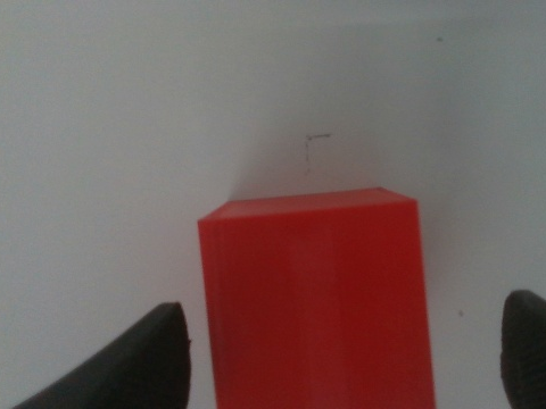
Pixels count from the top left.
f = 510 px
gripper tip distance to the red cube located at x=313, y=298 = 1.3 centimetres
